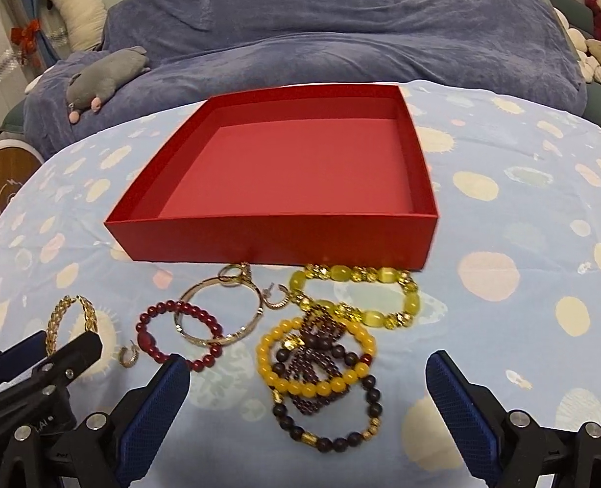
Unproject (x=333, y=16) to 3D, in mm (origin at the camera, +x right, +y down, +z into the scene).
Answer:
(122, -925, 968)

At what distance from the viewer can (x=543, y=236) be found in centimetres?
20.0

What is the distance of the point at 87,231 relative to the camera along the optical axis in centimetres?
29.1

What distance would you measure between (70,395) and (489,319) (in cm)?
30.6

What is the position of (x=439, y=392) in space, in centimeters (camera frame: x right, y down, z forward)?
(5.0, 5.3, 9.2)

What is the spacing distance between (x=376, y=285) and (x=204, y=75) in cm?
96.4

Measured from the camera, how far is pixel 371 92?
33.0cm

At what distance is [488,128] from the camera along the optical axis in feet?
1.067

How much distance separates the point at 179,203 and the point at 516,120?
18.49 inches

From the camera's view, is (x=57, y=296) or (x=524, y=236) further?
(x=57, y=296)

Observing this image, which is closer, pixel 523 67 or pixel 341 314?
pixel 341 314

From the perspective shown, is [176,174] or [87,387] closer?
[87,387]

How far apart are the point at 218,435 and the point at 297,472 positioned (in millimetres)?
49

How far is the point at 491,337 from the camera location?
15.5 cm

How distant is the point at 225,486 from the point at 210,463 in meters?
0.016

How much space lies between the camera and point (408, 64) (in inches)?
30.26

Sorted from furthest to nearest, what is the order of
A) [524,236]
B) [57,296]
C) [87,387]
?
[57,296] > [524,236] > [87,387]

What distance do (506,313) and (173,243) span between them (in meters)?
0.241

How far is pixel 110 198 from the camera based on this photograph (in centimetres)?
32.6

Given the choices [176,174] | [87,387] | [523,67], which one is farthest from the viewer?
[523,67]

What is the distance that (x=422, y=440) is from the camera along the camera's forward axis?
0.124 meters

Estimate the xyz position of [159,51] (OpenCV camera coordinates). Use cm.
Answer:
(-68.9, -97.1, 116.4)

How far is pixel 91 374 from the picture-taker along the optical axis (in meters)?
0.172
